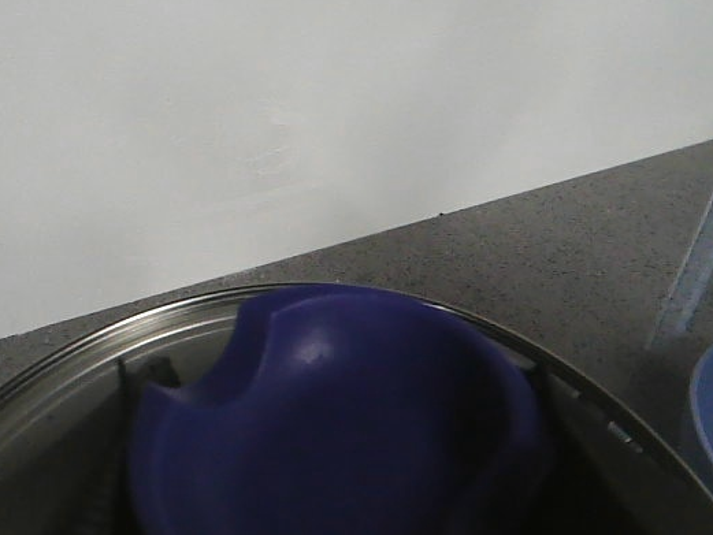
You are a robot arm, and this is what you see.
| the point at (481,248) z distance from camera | 0.482 m |
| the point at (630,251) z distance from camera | 0.497 m |
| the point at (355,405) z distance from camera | 0.112 m |
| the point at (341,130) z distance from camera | 0.409 m |
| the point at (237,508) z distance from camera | 0.095 m |
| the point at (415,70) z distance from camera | 0.412 m |
